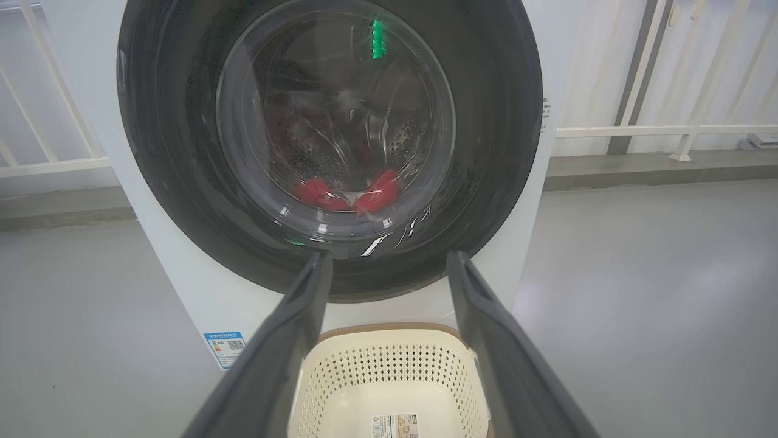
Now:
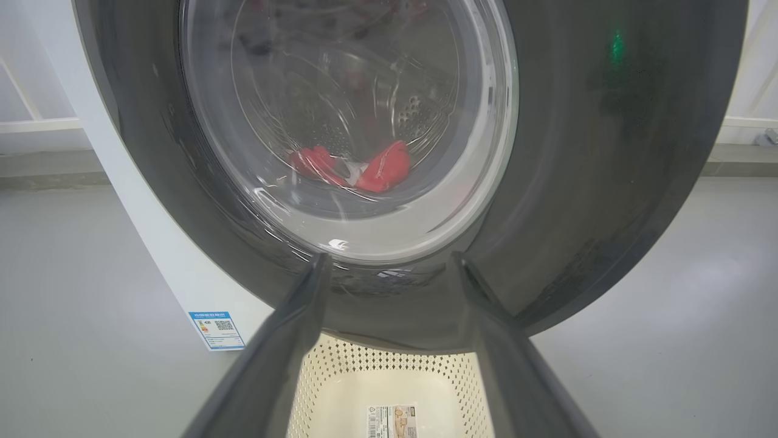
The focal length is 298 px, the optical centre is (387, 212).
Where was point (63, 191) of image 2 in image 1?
[77, 227]
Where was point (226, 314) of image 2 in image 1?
[238, 333]
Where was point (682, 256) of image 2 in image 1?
[669, 261]
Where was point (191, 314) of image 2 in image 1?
[205, 335]
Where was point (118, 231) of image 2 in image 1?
[132, 262]
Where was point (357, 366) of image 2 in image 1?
[361, 379]
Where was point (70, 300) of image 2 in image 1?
[88, 329]
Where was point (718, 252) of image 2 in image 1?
[704, 255]
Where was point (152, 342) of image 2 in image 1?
[167, 365]
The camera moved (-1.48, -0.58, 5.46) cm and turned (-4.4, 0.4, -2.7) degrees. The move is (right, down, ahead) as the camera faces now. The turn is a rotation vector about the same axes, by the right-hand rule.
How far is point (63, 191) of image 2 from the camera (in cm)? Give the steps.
Same point in image 1: (77, 227)
Lens distortion: too large to triangulate
Depth ≈ 109.4 cm
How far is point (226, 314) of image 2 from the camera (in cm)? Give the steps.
Same point in image 1: (238, 333)
Lens distortion: small
Corrected for the turn = (238, 333) rotated by (4.4, -0.4, 2.7) degrees = (235, 301)
Disparity in y = 301 - 314 = -13 px
Pixels from centre = 301 - 212 = 89 px
Depth = (focal length · move down - pixels from centre · move ahead) / disparity = (298 · (-0.58) - 89 · 5.46) / (-13) = (-172.84 - 485.94) / (-13) = -658.78 / (-13) = 50.7 cm
